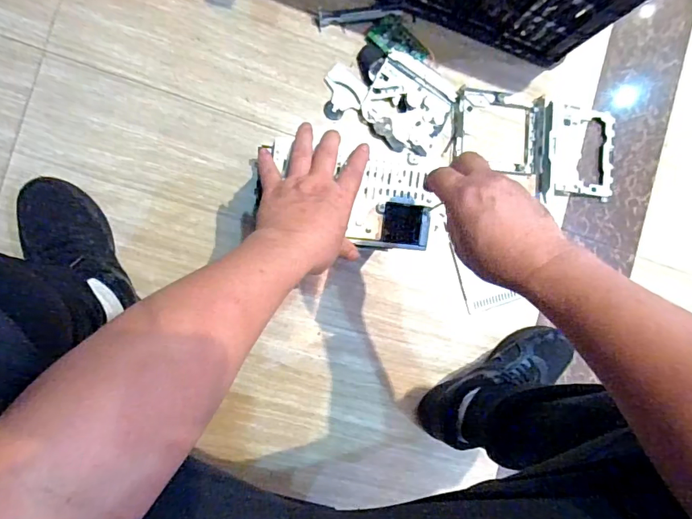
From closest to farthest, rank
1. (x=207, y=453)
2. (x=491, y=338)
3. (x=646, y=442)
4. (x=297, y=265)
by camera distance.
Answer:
(x=646, y=442), (x=297, y=265), (x=207, y=453), (x=491, y=338)

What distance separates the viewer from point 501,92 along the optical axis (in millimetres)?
731

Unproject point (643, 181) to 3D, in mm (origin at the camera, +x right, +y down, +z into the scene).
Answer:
(515, -134, 779)

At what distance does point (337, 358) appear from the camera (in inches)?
26.35

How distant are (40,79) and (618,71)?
2.984 feet

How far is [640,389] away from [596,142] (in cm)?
62.4

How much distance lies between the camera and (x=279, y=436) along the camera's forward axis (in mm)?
645

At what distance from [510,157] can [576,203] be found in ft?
0.457

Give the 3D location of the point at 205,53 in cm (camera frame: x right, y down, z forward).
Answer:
(-20.5, -29.8, 66.3)

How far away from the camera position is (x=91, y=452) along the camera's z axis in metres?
0.194

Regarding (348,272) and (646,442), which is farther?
(348,272)

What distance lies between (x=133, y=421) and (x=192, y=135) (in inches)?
20.65

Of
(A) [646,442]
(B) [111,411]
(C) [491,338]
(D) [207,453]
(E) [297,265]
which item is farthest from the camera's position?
(C) [491,338]

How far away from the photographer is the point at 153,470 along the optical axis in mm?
226

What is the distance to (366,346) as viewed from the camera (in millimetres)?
679

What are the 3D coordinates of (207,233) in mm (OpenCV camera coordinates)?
(-199, -36, 646)

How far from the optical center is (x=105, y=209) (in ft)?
2.049

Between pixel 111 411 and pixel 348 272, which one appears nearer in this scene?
pixel 111 411

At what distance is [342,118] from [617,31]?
1.703ft

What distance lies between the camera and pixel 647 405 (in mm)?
258

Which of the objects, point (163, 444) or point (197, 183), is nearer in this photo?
point (163, 444)

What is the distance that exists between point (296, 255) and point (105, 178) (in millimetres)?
417

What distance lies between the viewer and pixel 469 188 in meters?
0.347
